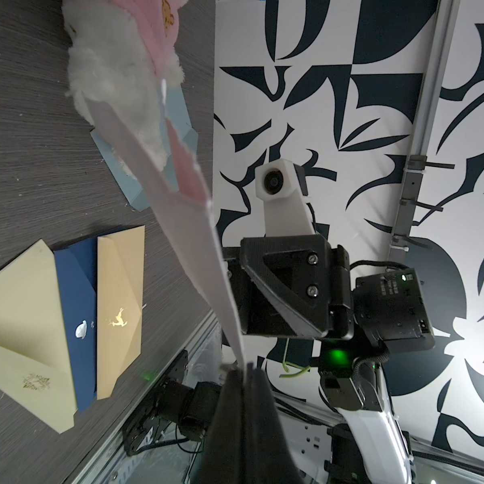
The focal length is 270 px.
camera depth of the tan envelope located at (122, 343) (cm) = 38.3
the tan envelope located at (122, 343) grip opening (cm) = 5.8
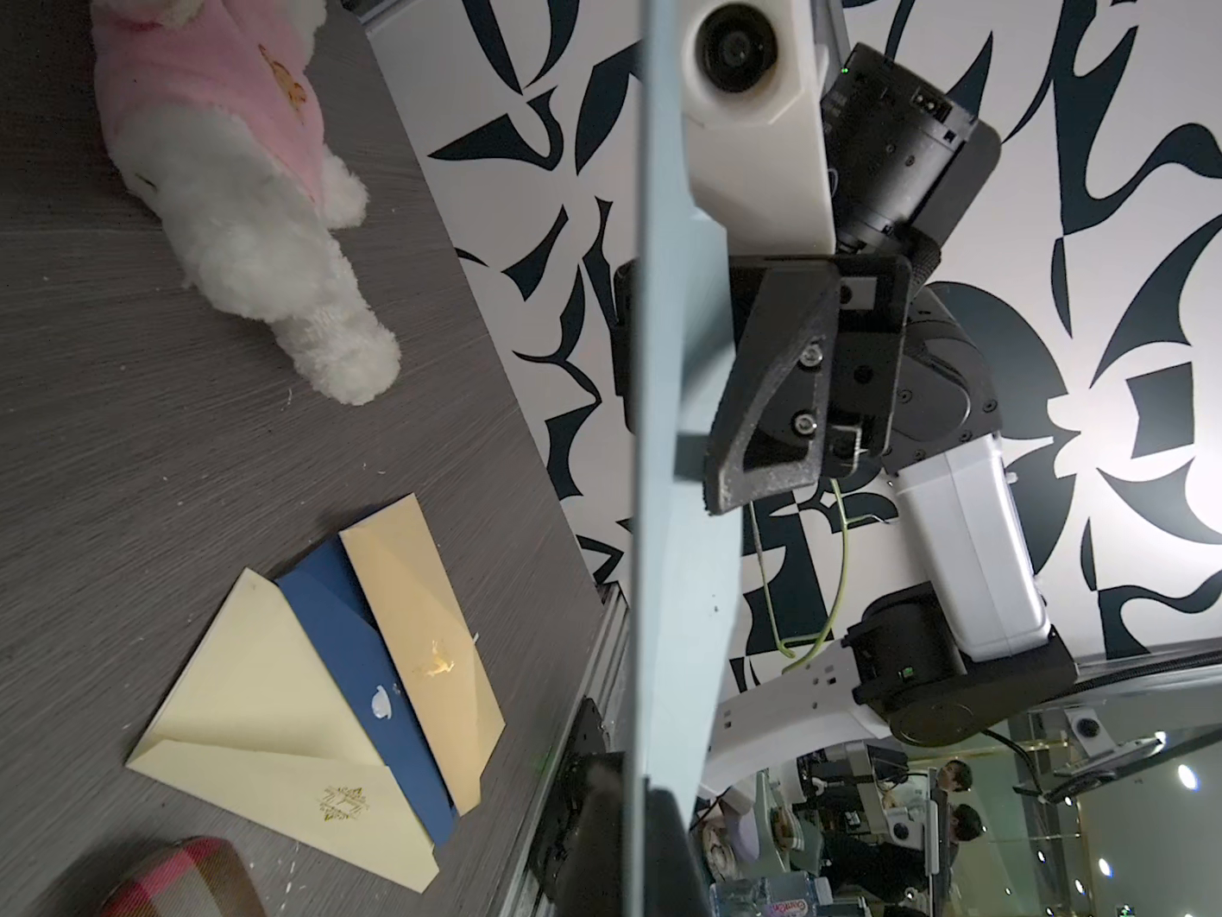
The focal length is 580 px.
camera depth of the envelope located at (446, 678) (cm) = 43.4
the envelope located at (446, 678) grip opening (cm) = 5.7
